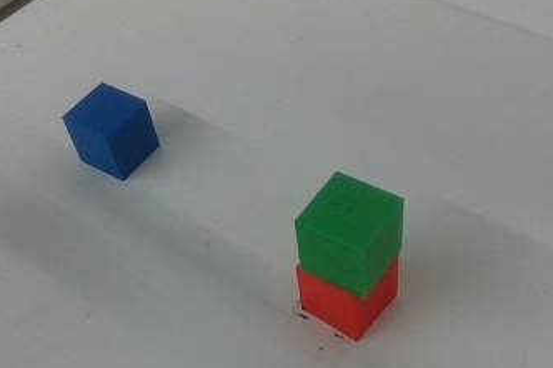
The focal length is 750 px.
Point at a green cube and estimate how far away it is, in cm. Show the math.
Location: (348, 223)
Endpoints: (326, 278), (372, 185)
Apparent size = sqrt((372 - 326)^2 + (278 - 185)^2) = 104 px
Real size ≈ 6.5 cm
Distance = focal length * real size / apparent size = 750 * 6.5 / 104 = 46.9 cm
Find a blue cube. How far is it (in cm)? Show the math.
Location: (107, 120)
Endpoints: (83, 101), (143, 161)
Apparent size = sqrt((143 - 83)^2 + (161 - 101)^2) = 85 px
Real size ≈ 6.7 cm
Distance = focal length * real size / apparent size = 750 * 6.7 / 85 = 59.1 cm
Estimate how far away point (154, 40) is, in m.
0.739
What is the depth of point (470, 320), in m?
0.523
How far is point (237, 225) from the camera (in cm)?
59.4
